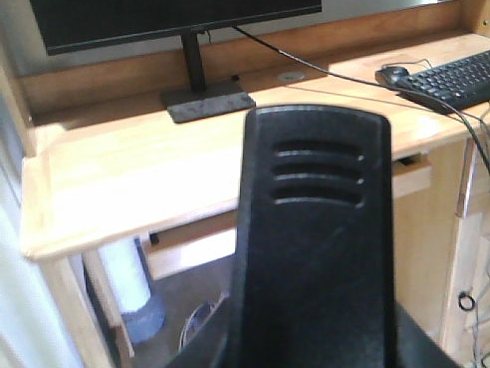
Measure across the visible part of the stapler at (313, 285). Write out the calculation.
Physical span ~ 3.2 cm
Endpoints: (232, 285), (392, 285)
Span in pixels = 392 - 232 = 160 px
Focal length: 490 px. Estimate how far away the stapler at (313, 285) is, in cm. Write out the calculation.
Distance = focal length * physical span / span in pixels = 490 * 3.2 / 160 = 9.8 cm
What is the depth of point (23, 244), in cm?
67.0
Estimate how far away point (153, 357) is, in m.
1.443
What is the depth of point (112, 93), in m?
1.112
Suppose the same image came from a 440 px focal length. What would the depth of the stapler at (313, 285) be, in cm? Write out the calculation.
Distance = focal length * physical span / span in pixels = 440 * 3.2 / 160 = 8.8 cm
